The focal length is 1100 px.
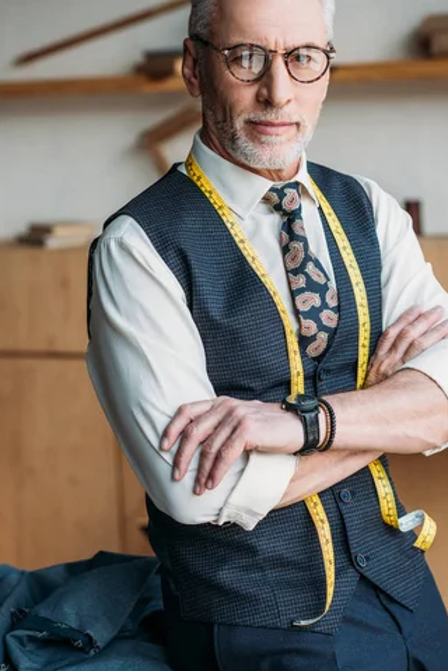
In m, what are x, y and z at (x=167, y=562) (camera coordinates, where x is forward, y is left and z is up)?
(1.67, 0.09, -0.34)

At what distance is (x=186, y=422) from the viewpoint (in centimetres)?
154

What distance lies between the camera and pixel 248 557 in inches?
62.7

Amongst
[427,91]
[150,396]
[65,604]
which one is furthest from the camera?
[427,91]

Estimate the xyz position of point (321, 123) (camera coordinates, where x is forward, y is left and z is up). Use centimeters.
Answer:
(391, -35, 75)

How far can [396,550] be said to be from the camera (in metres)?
1.71

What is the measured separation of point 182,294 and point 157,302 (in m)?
0.05

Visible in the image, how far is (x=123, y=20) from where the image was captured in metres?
4.02

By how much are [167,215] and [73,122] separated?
267cm

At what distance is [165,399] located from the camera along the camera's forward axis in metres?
1.55

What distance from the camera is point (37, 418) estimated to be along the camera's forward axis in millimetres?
3924

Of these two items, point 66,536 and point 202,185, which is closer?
point 202,185

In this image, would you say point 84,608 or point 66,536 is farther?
point 66,536

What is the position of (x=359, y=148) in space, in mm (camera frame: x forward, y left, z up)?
(3904, -478, 662)

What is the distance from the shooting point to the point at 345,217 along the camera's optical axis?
5.95ft

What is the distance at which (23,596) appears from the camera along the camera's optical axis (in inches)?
76.9

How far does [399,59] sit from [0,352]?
174cm

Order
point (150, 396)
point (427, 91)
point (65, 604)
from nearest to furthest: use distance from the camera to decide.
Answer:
point (150, 396) → point (65, 604) → point (427, 91)

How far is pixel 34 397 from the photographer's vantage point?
3.91 meters

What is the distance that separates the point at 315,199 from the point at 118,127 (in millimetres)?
2487

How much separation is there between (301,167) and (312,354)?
0.32 meters

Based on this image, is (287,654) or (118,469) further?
(118,469)

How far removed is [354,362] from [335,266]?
0.52 ft
